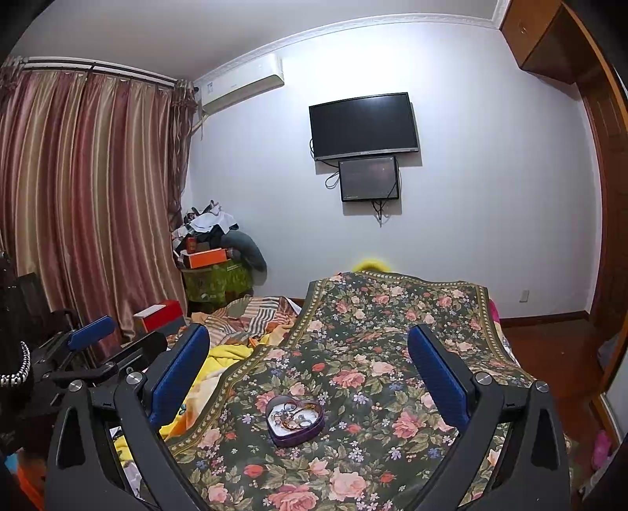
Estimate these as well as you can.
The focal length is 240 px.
Operator: what depth is the point at (151, 316) at
A rough figure will do.
Robot: around 1.1 metres
Operator: what depth is the point at (443, 217) at
A rough figure will do.
Robot: around 1.4 metres
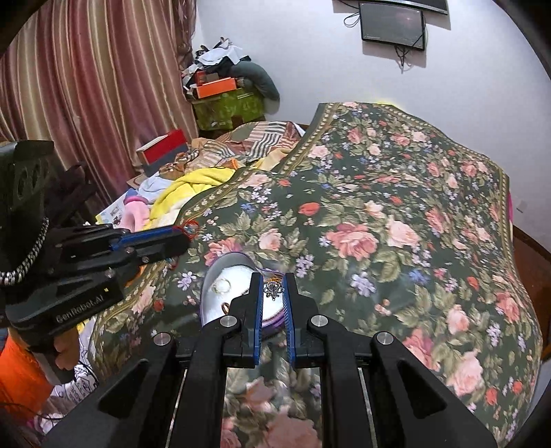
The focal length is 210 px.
Operator: what depth is the point at (292, 114) at
A rough figure will do.
Robot: around 1.6 metres
Operator: what depth is the point at (402, 153) at
A rough figure will do.
Robot: around 0.5 metres
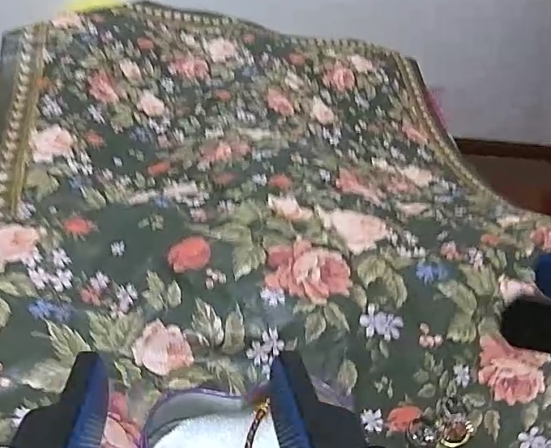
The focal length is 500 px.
Operator: what depth is the point at (440, 51) at
A rough figure will do.
Robot: around 1.8 metres
Operator: what depth is the point at (85, 144) at
A rough figure will do.
Robot: around 0.5 metres
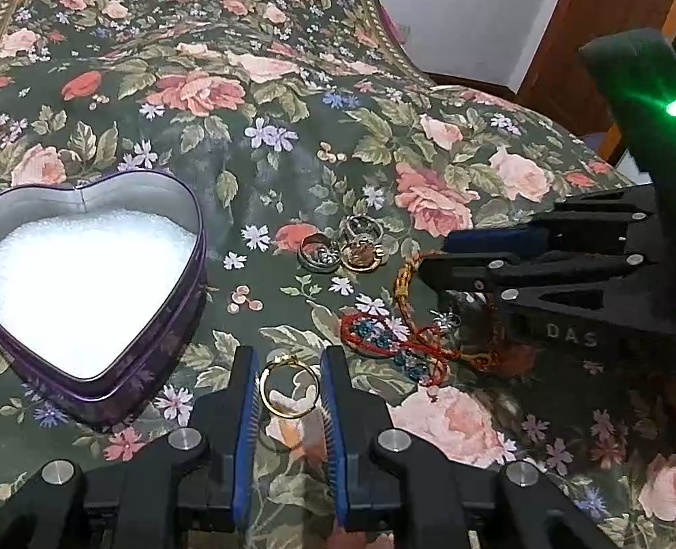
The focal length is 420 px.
Operator: what depth is the point at (72, 170) at
A rough figure will do.
Robot: around 0.2 metres
Operator: what depth is the point at (333, 39) at
A rough figure will do.
Robot: around 0.6 metres
